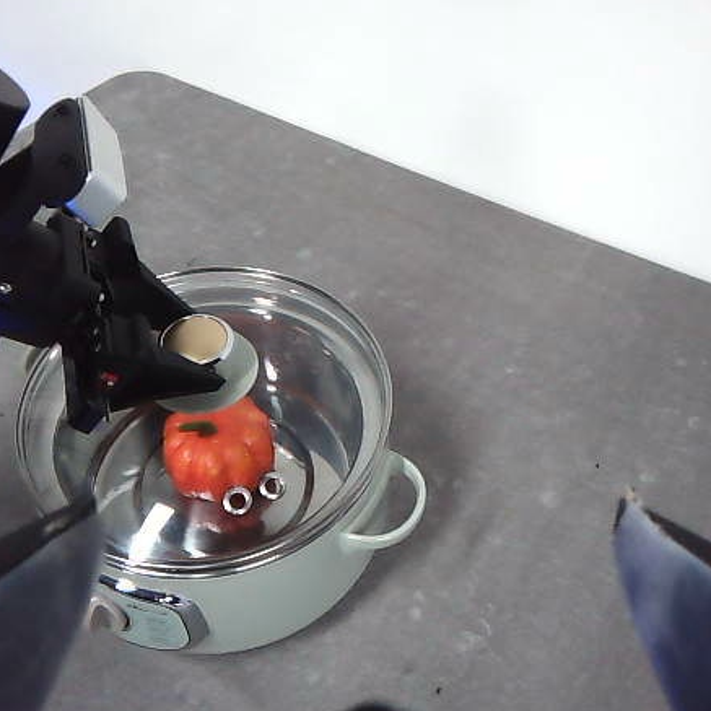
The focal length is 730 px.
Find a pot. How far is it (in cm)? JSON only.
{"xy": [194, 580], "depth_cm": 41.4}
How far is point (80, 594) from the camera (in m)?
0.12
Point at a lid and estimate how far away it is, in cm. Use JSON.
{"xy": [321, 389], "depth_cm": 56.8}
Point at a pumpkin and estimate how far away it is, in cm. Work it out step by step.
Location: (220, 449)
Endpoints: (164, 463), (272, 440)
Apparent span = sqrt((272 - 164)^2 + (463 - 440)^2) = 110 px
True span: about 7.7 cm
Distance = focal length * true span / apparent span = 730 * 7.7 / 110 = 51.1 cm
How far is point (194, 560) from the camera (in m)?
0.42
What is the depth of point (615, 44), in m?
0.69
